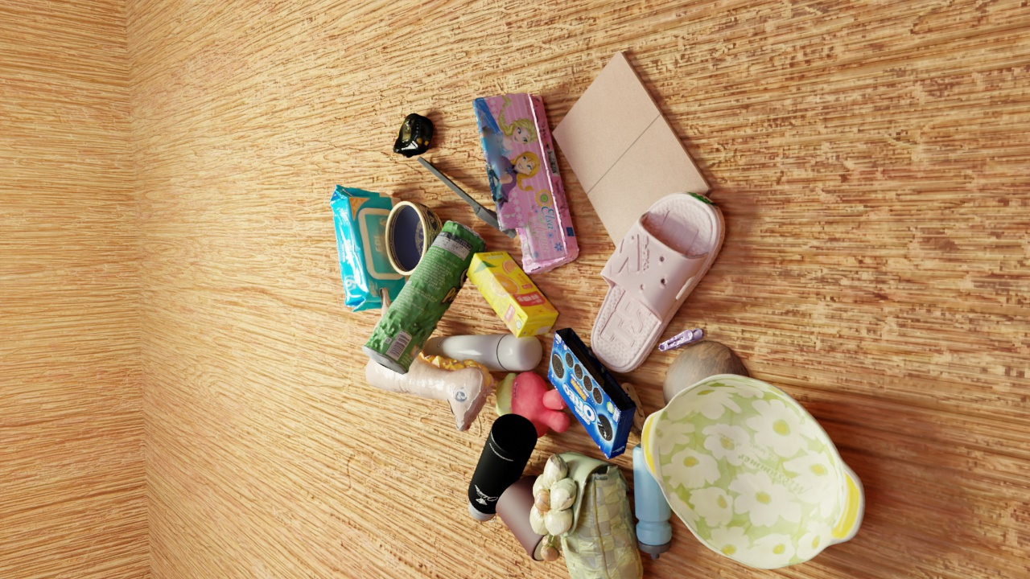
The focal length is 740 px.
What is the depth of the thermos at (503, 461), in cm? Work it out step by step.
Opposite edges: (521, 415), (480, 521)
True size parallel to the image plane ≈ 15.6 cm
Apparent size = √((521 − 480)² + (521 − 415)²) = 114 px
Depth = focal length × true size ÷ apparent size = 740 × 15.6 ÷ 114 = 101.3 cm
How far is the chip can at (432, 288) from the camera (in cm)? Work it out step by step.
Opposite edges: (471, 229), (381, 365)
True size parallel to the image plane ≈ 22.9 cm
Apparent size = √((471 − 381)² + (365 − 229)²) = 163 px
Depth = focal length × true size ÷ apparent size = 740 × 22.9 ÷ 163 = 104.0 cm
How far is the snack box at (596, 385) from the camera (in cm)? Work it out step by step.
Opposite edges: (552, 342), (627, 441)
True size parallel to the image plane ≈ 14.9 cm
Apparent size = √((627 − 552)² + (441 − 342)²) = 124 px
Depth = focal length × true size ÷ apparent size = 740 × 14.9 ÷ 124 = 88.9 cm
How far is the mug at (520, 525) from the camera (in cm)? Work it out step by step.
Opposite edges: (523, 476), (550, 560)
True size parallel to the image plane ≈ 11.6 cm
Apparent size = √((550 − 523)² + (560 − 476)²) = 88 px
Depth = focal length × true size ÷ apparent size = 740 × 11.6 ÷ 88 = 97.5 cm
